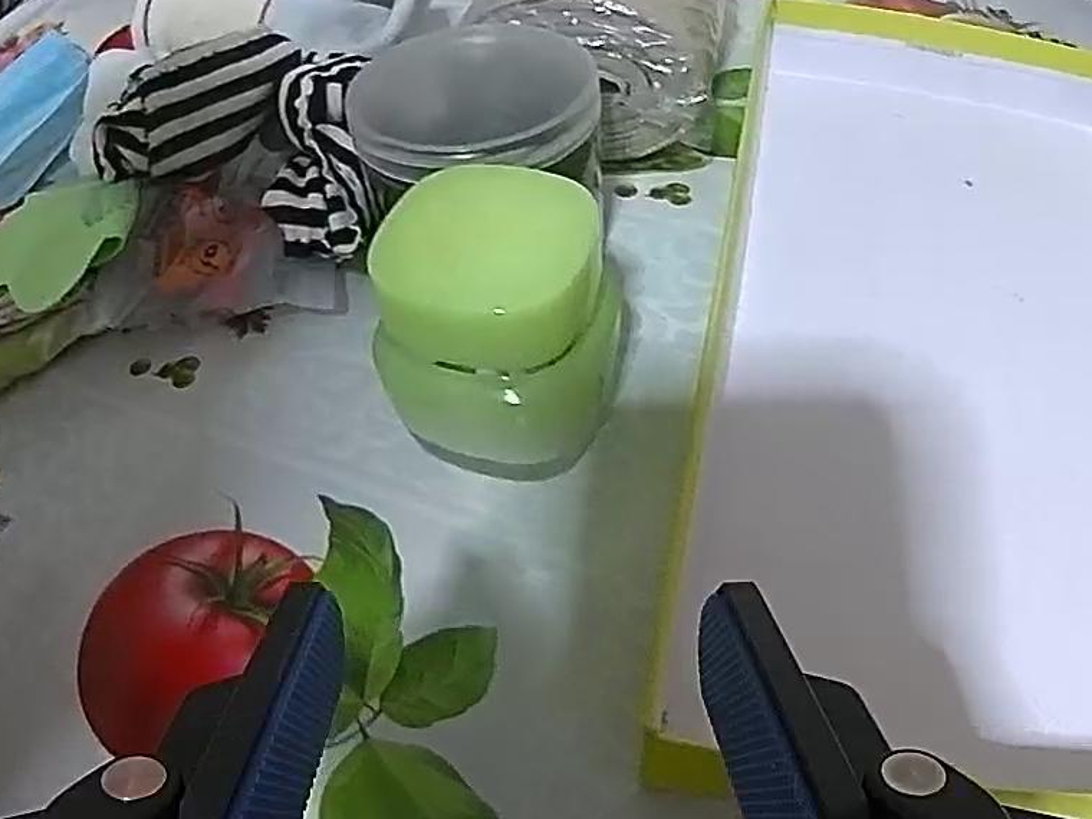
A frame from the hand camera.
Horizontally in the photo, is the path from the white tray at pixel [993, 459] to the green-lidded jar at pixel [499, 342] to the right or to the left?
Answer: left
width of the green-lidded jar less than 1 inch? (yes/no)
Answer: no
